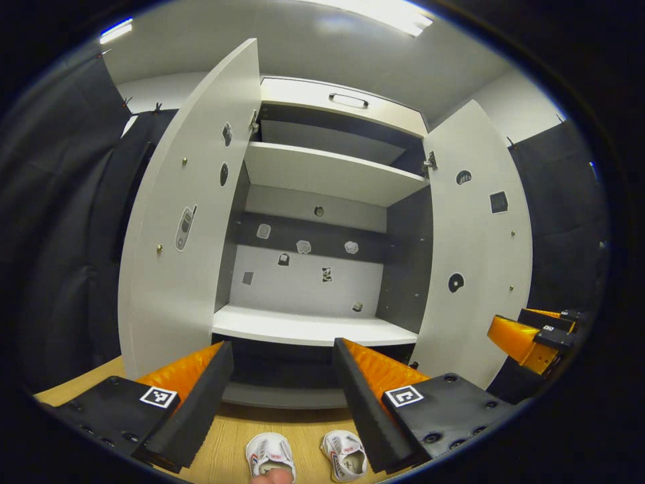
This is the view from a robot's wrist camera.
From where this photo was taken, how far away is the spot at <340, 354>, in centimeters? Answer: ~11.8 cm.
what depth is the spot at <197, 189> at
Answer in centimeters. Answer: ~22.1 cm.
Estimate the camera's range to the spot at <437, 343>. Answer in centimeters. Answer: ~37.2 cm.
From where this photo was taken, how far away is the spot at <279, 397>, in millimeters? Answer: ~352 mm.
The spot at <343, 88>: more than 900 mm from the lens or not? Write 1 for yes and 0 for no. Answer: 0
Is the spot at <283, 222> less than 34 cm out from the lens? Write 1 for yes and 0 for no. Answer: 0
